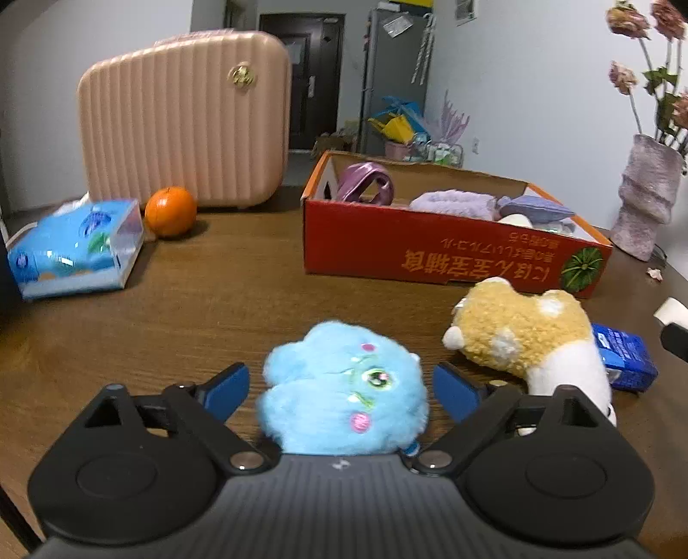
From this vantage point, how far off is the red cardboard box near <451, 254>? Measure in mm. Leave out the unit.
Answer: 269
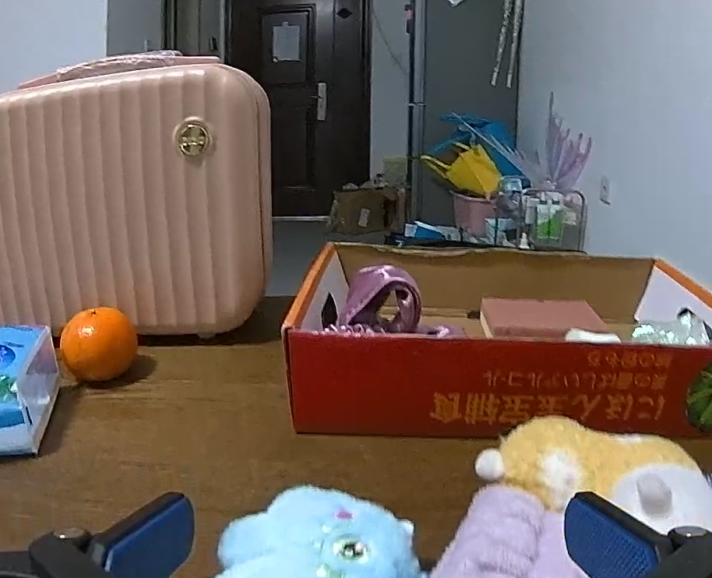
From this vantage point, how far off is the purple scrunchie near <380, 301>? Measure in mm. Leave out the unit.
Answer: 377
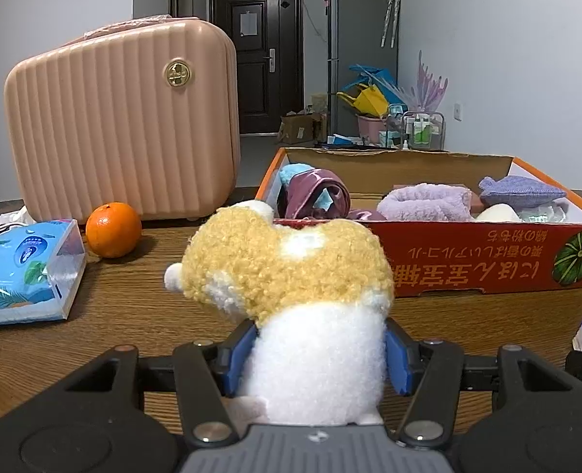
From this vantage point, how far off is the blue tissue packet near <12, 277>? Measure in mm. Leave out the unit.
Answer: 238
